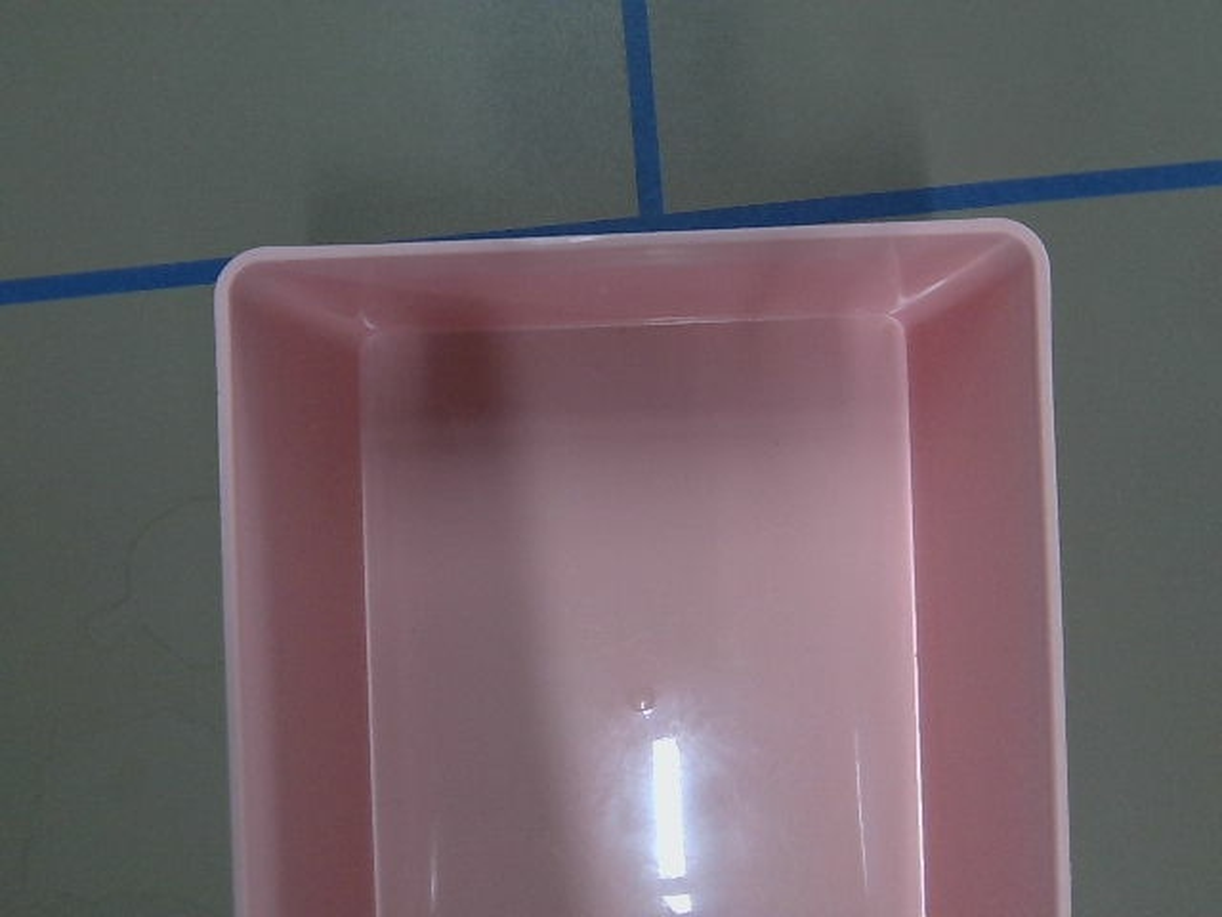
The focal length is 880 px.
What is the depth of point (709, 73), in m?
0.363
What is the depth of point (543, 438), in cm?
36.3
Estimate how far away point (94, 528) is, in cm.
37.1
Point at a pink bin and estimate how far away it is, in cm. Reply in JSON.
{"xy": [642, 545], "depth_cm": 36.2}
